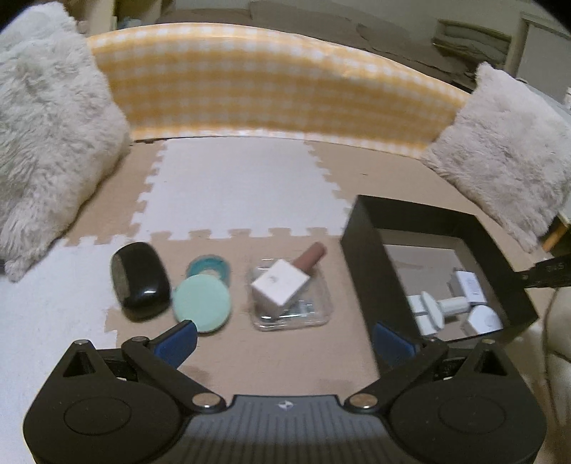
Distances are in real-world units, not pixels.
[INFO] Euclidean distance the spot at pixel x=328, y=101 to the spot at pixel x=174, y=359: 51.2 centimeters
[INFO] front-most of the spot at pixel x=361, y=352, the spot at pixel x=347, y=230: the spot at pixel x=361, y=352
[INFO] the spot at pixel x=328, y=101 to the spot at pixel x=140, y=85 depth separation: 10.0 centimeters
